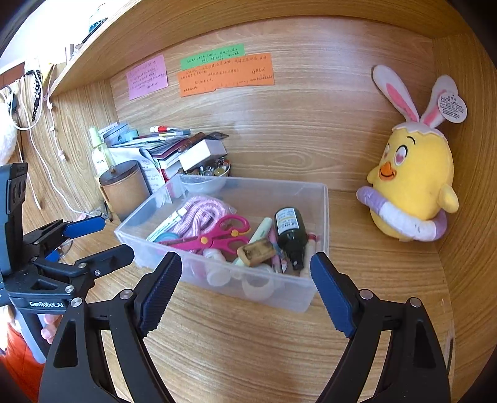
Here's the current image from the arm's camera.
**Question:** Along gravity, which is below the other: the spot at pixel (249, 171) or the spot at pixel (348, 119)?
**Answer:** spot at pixel (249, 171)

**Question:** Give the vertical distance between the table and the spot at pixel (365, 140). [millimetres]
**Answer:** 113

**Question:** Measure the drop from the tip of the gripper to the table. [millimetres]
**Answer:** 105

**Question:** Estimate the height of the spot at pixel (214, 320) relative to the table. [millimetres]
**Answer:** 0

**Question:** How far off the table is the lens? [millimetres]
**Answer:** 209

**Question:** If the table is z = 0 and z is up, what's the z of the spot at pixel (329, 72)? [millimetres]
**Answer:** 233

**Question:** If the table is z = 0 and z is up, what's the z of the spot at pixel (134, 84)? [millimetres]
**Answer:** 291

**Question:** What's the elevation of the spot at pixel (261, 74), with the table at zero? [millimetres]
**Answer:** 232

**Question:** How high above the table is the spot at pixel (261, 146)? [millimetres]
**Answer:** 86

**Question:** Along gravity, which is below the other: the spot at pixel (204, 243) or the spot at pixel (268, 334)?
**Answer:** spot at pixel (268, 334)

